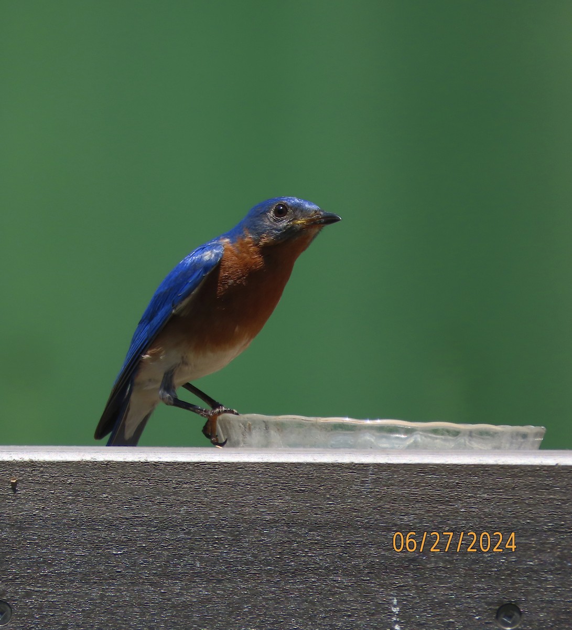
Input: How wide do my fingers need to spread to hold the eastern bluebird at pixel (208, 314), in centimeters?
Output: The eastern bluebird at pixel (208, 314): about 5.3 centimeters.
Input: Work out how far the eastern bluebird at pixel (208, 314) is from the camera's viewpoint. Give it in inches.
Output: The camera is 21.4 inches from the eastern bluebird at pixel (208, 314).
